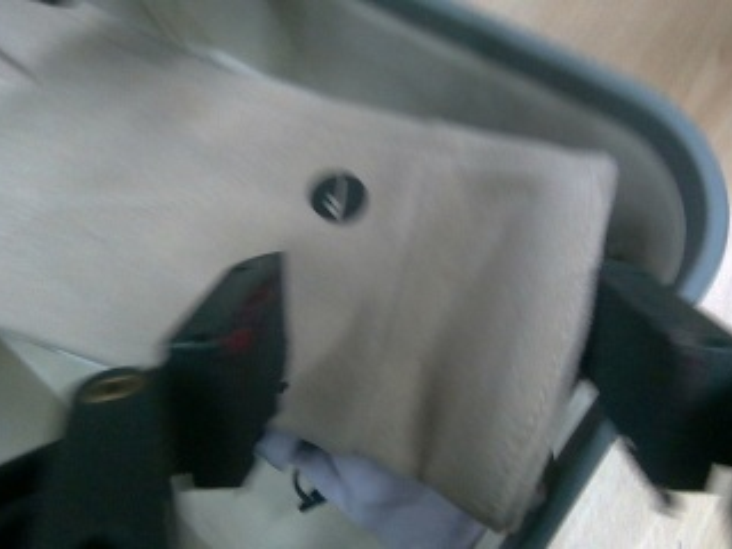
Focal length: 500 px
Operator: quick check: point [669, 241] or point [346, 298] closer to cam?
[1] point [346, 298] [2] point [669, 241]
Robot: [1] point [346, 298]
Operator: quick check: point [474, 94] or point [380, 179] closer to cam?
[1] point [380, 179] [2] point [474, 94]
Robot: [1] point [380, 179]
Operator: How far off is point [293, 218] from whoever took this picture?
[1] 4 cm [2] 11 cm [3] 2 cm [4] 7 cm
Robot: [2] 11 cm
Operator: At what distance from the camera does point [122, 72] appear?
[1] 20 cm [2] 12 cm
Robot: [2] 12 cm
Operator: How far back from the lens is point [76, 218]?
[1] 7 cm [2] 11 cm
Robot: [2] 11 cm
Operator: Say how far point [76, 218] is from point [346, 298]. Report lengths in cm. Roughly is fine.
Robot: 6 cm
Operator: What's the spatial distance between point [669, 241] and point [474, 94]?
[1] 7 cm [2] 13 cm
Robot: [1] 7 cm
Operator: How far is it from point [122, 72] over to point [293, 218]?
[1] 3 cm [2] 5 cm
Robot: [2] 5 cm
